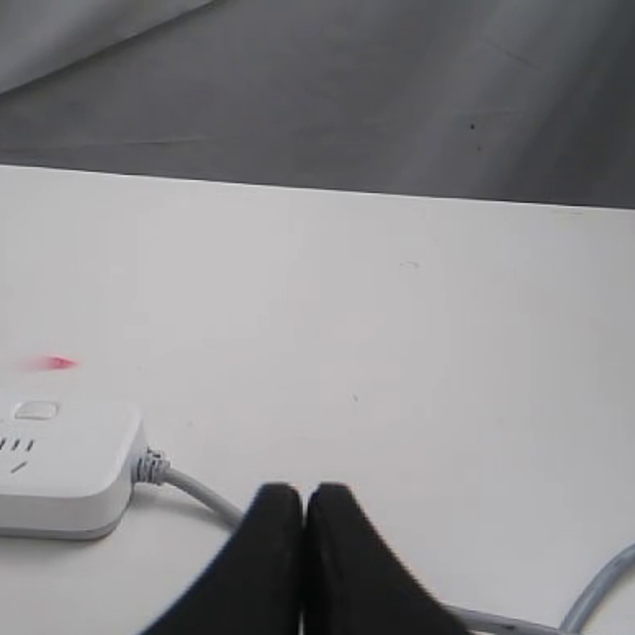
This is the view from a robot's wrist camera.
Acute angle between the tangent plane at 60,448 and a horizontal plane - 1 degree
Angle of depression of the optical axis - 31 degrees
